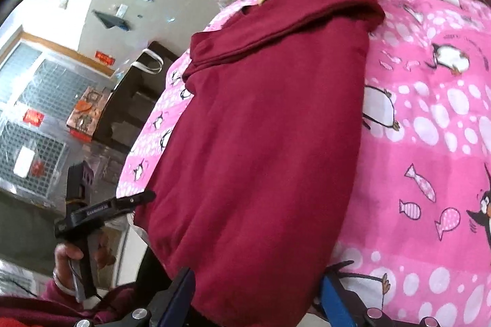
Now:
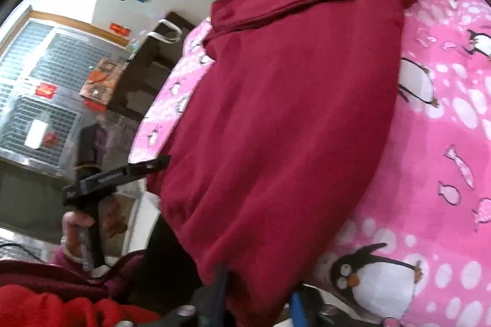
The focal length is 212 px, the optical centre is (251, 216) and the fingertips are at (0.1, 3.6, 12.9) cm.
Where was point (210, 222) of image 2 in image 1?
[193, 256]
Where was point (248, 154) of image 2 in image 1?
[227, 190]
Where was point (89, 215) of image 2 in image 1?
[80, 247]
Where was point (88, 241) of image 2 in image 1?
[79, 274]
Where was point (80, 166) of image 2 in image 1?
[70, 201]
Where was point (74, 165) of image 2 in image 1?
[64, 199]
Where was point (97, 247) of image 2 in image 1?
[89, 279]
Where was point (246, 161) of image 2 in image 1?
[226, 197]
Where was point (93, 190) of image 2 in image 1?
[81, 222]
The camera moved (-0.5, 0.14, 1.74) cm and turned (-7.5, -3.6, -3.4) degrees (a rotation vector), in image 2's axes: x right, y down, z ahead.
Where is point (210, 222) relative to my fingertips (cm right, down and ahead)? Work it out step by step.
Same point in image 1: (193, 256)
Lens distortion: small
Without the rotation = (193, 256) rotated by (7.5, 3.6, 3.4) degrees = (206, 224)
Disparity in x = 206 - 210 = -4 px, too small to triangulate
Estimated depth: about 16.2 cm
Right of the camera = (x - centre x) * depth / focal length = (210 - 251) * 16.2 / 212 = -3.1 cm
Down from the camera = (y - centre y) * depth / focal length = (222 - 216) * 16.2 / 212 = 0.5 cm
From the fingertips = (right, down, depth) - fingertips = (-3.1, 0.5, 16.2) - (0.1, 3.6, 12.9) = (-3.2, -3.1, 3.3) cm
Would closing now pinch that exact spot? no
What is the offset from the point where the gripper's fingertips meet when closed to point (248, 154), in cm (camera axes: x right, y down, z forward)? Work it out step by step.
Same point in image 1: (227, 190)
Lens distortion: small
Without the rotation = (227, 190) rotated by (7.5, 3.6, 3.4) degrees = (242, 160)
Disparity in x = 242 - 248 = -6 px, too small to triangulate
Estimated depth: about 14.3 cm
Right of the camera: about -0.2 cm
Down from the camera: about -4.4 cm
From the fingertips = (right, down, depth) - fingertips = (-0.2, -4.4, 14.3) - (0.1, 3.6, 12.9) = (-0.3, -8.0, 1.4) cm
Would closing now pinch that exact spot? no
